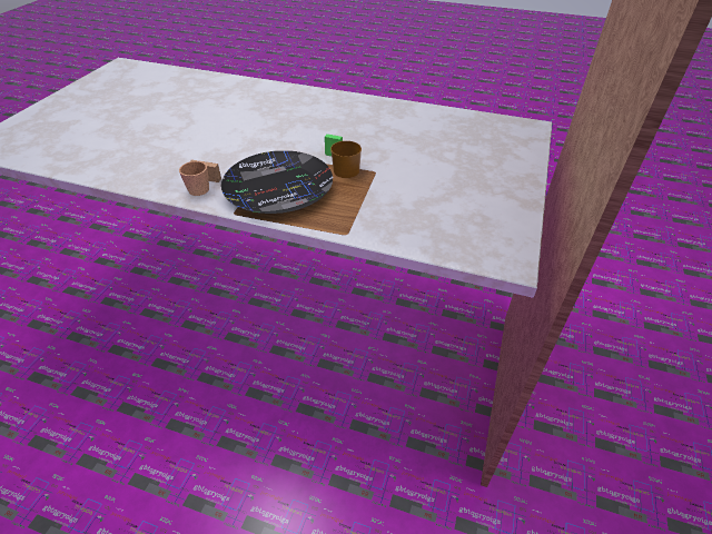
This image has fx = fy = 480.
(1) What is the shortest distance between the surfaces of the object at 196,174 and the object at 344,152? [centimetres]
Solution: 28.1
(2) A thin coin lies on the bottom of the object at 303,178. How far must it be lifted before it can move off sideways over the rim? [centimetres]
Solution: 1.8
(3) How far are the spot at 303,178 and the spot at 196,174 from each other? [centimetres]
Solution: 24.3
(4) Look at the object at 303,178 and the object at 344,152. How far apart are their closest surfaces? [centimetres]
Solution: 1.1
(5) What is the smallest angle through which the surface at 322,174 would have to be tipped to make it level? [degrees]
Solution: 26
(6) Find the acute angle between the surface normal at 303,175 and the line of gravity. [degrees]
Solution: 1
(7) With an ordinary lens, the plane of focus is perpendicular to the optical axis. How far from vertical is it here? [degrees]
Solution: 44
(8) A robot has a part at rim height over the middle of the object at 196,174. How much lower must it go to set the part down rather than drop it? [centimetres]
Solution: 5.4
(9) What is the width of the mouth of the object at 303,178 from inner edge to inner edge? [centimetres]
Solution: 24.9
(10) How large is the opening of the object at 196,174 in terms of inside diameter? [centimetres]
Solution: 5.4
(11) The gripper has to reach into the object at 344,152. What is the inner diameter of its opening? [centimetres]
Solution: 6.9
